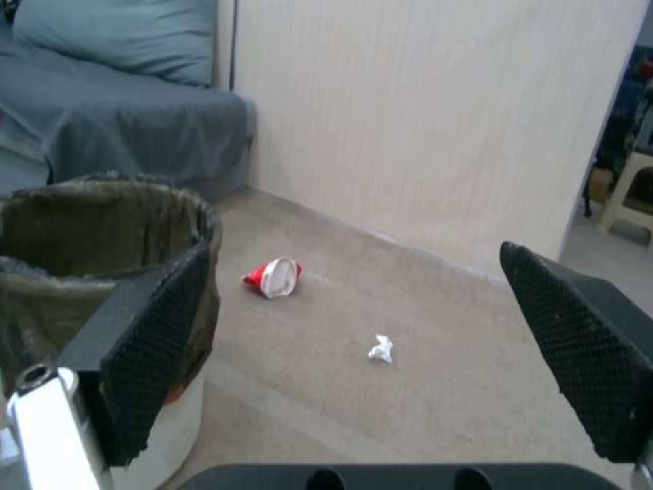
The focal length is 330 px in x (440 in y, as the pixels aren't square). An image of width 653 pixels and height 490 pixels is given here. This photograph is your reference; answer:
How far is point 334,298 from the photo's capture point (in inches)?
35.69

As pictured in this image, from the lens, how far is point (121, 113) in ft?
2.552

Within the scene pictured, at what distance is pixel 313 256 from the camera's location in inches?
42.49

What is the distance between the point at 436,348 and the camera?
2.685 ft

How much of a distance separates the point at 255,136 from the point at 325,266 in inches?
25.19

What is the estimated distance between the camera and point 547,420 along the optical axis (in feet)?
2.238

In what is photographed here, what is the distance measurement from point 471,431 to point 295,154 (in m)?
1.029

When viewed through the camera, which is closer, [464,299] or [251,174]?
[464,299]

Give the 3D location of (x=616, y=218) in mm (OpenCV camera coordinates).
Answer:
(2043, -146, 2324)

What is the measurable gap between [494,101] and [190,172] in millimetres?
1003

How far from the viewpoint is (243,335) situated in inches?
28.33

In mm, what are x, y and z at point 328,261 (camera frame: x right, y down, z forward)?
(4, 38, 1065)

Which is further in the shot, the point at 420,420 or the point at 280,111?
the point at 280,111

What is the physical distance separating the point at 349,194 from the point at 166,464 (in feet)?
3.407

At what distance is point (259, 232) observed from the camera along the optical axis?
1139 mm

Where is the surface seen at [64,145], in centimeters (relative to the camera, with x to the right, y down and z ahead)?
(-53.1, -15.2, 66.8)

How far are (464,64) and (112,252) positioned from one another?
3.570ft

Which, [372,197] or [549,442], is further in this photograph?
[372,197]

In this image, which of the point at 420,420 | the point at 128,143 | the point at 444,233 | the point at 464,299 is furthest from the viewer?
the point at 444,233

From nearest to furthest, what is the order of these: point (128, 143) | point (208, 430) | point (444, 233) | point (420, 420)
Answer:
1. point (208, 430)
2. point (420, 420)
3. point (128, 143)
4. point (444, 233)

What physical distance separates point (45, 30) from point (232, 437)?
50.48 inches

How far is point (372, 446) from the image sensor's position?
0.562 m

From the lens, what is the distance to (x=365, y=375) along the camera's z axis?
2.284 ft
